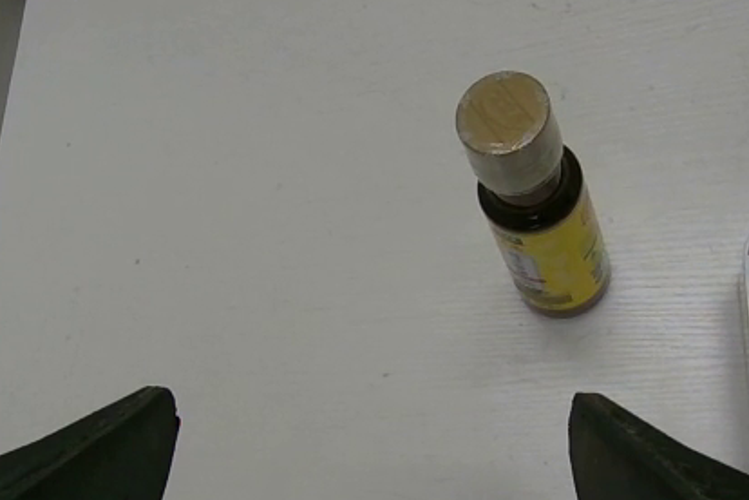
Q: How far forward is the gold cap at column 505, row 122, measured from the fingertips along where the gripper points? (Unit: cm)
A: Approx. 9.3 cm.
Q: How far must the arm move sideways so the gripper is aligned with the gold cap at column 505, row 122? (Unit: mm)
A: 37 mm to the right.
